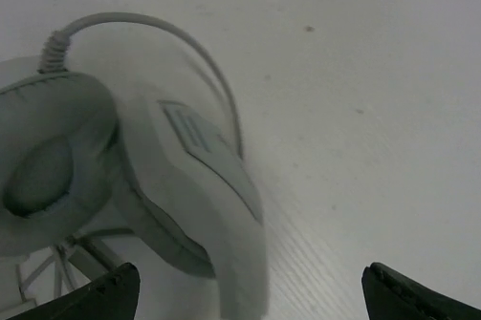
Input: If the left and right halves of the photo were swapped, would the padded earcup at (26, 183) end up in the left half?
Output: No
Input: Would the centre of the photo get closer to the padded earcup if the padded earcup were nudged slightly rightward?
Output: Yes
Input: If you kept only the pixel columns with index below width / 2, would the headphones still be visible?
Output: Yes
Input: Would the headphones have to move leftward in the picture to reach its centre?
Output: No
